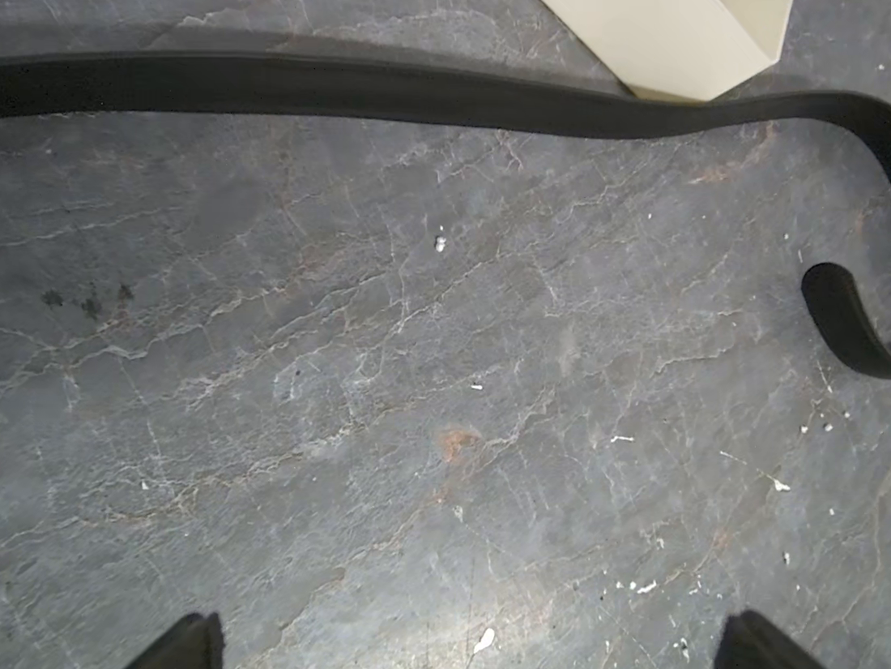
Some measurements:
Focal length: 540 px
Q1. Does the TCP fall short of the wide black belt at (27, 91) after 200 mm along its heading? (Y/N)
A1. N

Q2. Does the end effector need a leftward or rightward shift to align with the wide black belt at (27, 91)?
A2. left

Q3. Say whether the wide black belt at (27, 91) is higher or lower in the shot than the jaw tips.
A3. higher

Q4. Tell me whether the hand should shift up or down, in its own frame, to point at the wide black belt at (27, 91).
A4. up

